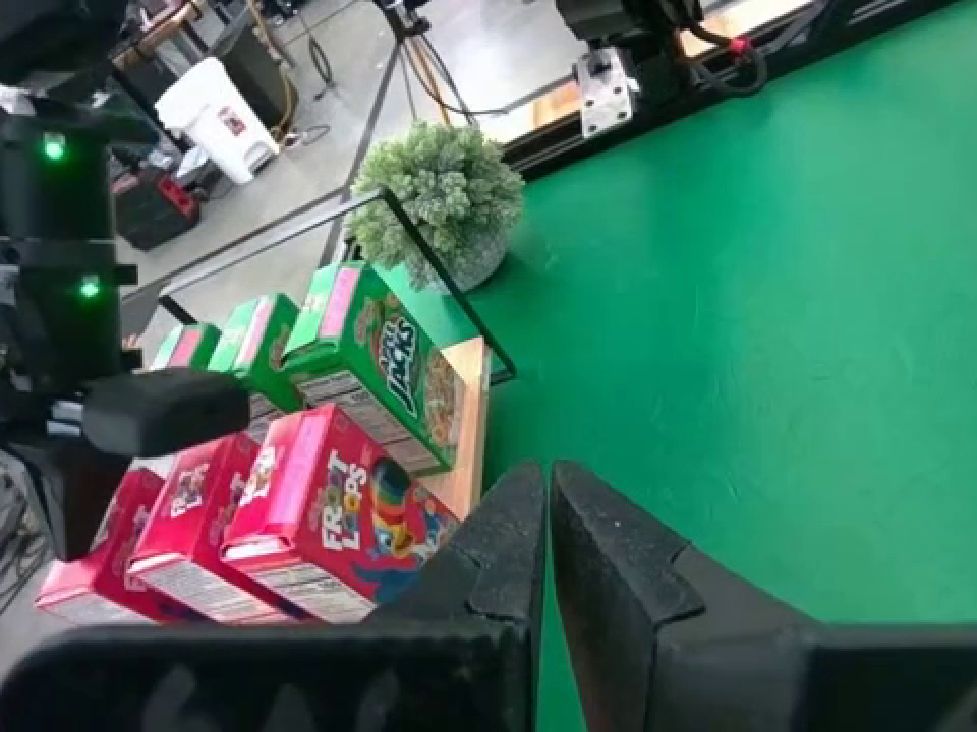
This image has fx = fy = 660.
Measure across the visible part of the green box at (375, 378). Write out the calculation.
Real size ≈ 13.2 cm
Opposite edges: (308, 295), (448, 467)
Size in the image = √((448 − 308)² + (467 − 295)²) = 222 px
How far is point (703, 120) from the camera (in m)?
0.589
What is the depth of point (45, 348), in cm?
27.7
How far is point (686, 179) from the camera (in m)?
0.548
